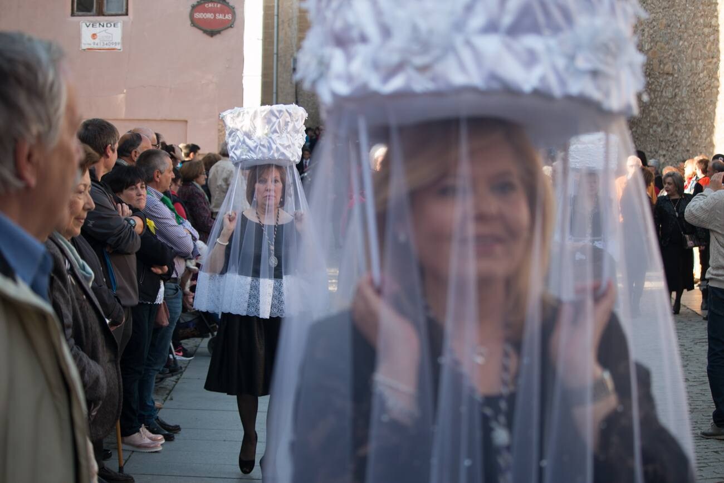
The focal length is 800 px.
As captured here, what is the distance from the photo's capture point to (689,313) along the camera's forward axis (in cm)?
1019

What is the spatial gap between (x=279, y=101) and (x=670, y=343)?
21.5 m

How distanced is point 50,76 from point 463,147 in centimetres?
91

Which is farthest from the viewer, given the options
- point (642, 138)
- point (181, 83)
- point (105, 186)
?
point (642, 138)

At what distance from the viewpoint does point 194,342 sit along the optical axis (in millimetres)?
8492

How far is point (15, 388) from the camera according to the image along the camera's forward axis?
1.75 metres

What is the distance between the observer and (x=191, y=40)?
15.0 metres

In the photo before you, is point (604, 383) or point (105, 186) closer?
point (604, 383)

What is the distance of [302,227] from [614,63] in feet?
10.6

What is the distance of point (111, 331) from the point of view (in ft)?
11.0

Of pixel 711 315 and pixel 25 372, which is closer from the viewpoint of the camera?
pixel 25 372

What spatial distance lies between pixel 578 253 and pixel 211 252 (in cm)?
337

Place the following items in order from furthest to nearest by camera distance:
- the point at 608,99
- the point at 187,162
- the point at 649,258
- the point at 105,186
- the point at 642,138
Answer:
the point at 642,138
the point at 187,162
the point at 105,186
the point at 649,258
the point at 608,99

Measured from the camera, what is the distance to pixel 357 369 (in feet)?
5.70

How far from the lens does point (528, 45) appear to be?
1.50 meters

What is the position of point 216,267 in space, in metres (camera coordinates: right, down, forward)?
(-0.89, 0.16, 4.89)

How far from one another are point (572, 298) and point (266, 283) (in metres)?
3.02

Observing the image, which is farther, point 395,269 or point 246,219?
point 246,219

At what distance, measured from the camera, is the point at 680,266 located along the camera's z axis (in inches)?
387

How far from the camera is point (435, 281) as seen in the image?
178 centimetres

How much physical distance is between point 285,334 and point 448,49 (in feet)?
2.94

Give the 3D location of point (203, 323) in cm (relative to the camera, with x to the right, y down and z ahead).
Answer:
(-147, 76, 742)

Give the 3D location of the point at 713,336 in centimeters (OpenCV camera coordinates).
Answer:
(240, 65, 544)
